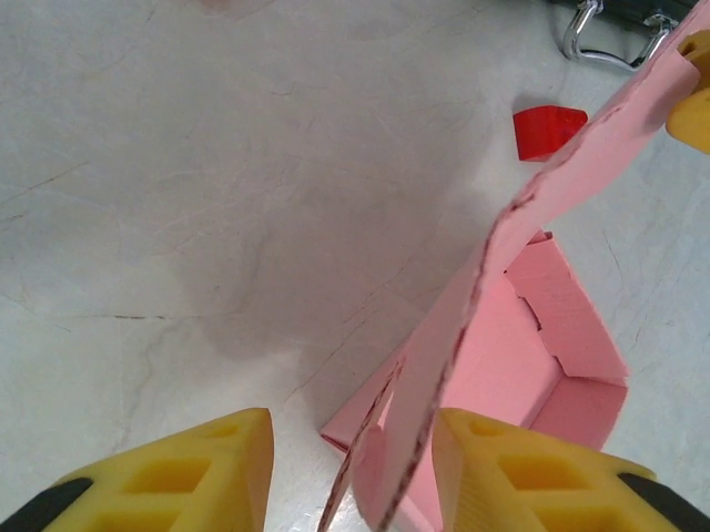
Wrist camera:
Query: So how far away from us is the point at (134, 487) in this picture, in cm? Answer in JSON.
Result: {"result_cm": 6.4}
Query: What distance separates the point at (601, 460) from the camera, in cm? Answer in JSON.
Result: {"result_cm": 6.7}
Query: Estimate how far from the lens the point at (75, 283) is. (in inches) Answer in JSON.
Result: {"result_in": 6.3}
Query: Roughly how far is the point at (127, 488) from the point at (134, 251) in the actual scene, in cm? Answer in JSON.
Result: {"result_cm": 12.7}
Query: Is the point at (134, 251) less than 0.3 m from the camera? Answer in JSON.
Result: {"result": true}
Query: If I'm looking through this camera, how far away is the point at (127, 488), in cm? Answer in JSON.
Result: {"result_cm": 6.2}
